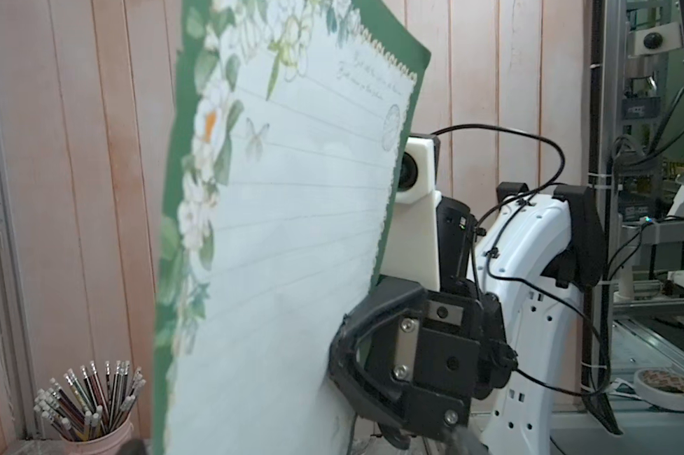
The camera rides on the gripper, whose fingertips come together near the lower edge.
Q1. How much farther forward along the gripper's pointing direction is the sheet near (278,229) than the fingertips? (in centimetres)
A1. 4.8

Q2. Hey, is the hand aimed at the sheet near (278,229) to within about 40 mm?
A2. Yep

